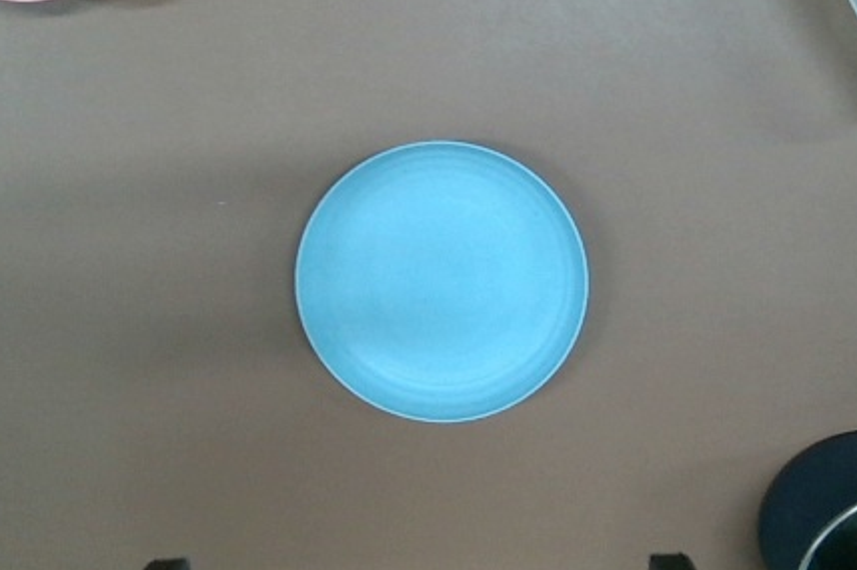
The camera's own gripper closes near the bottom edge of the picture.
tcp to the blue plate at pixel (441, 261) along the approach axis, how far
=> ~390 mm
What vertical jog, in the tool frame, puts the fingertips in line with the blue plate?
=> 32 mm up
